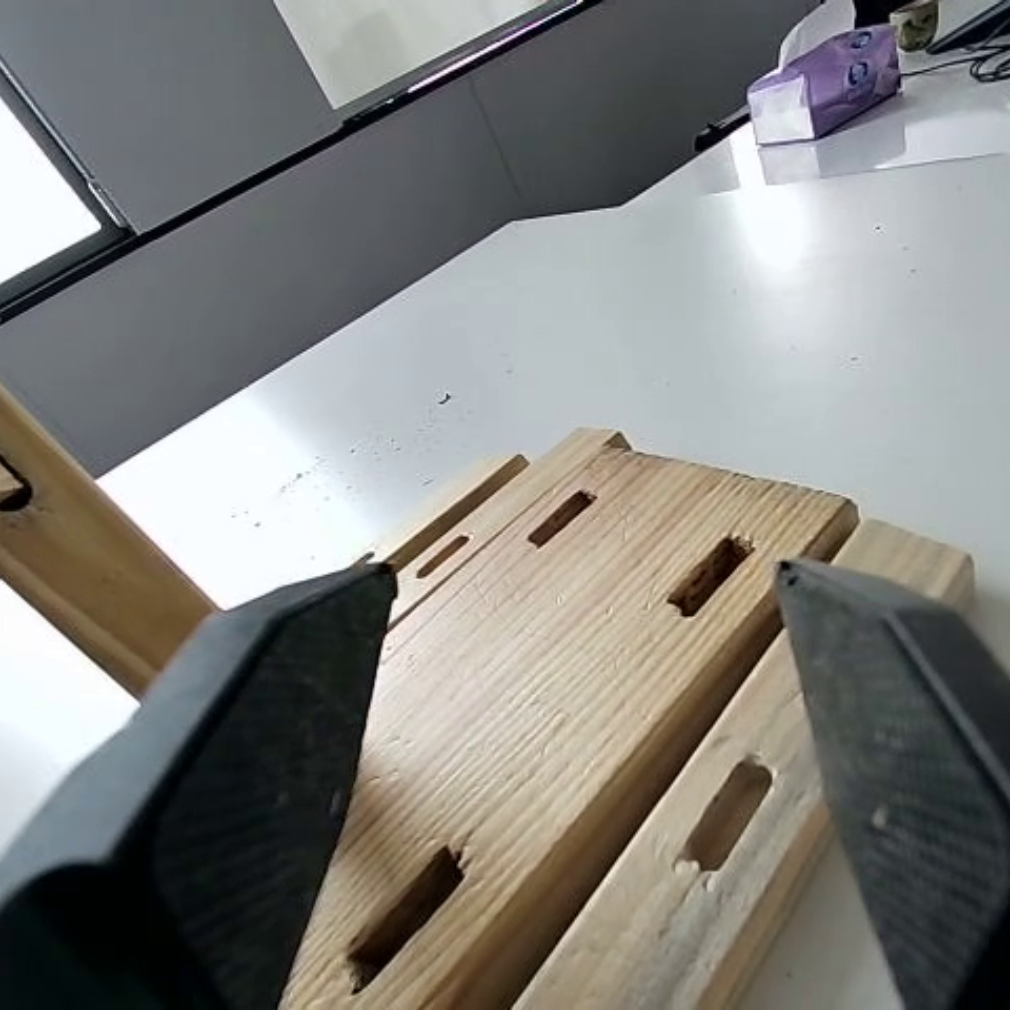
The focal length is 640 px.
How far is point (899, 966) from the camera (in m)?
0.071
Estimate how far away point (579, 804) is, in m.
0.165
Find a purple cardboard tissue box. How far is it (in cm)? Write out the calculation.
Pixel: (844, 74)
Edges: (807, 54), (845, 121)
Apparent span = √((845 - 807)² + (121 - 54)²) = 77 px
True span ≈ 7.5 cm
Distance = focal length · true span / apparent span = 640 · 7.5 / 77 = 62.3 cm
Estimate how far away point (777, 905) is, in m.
0.140
